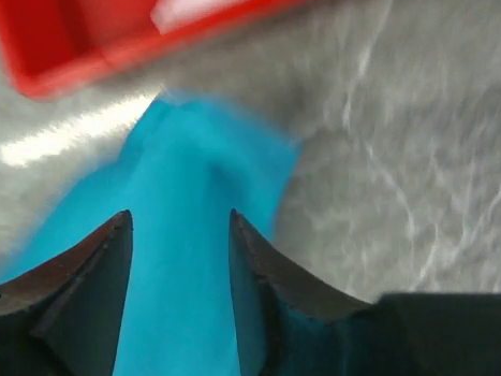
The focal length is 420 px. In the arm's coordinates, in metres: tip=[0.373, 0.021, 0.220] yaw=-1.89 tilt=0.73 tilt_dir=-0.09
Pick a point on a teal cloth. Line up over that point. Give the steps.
Teal cloth: pixel (196, 160)
Spot straight below the gripper: (237, 154)
Error right in the image ~ -0.031 m
Error up in the image ~ -0.005 m
Image right, in the arm's axes = (cos(yaw), sin(yaw)) = (cos(-1.89), sin(-1.89)) = (-0.314, -0.949)
Image up, in the arm's axes = (-sin(yaw), cos(yaw)) = (0.949, -0.314)
Move = error right * image right + error up * image up = -0.031 * (-0.314, -0.949) + (-0.005) * (0.949, -0.314) = (0.005, 0.031) m
New position = tip + move = (0.373, 0.021) + (0.005, 0.031) = (0.378, 0.052) m
Length of the move = sqrt(0.005**2 + 0.031**2) = 0.031 m
Lined up before moving (within 0.02 m)? 0.031 >= 0.02, so no
